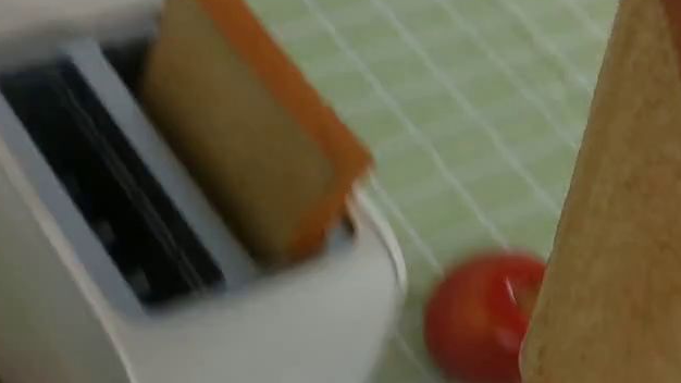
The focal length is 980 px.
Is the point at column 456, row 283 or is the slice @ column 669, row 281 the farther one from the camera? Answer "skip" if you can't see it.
the point at column 456, row 283
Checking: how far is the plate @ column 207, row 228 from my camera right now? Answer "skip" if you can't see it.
skip
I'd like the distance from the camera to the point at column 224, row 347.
roughly 13.3 inches
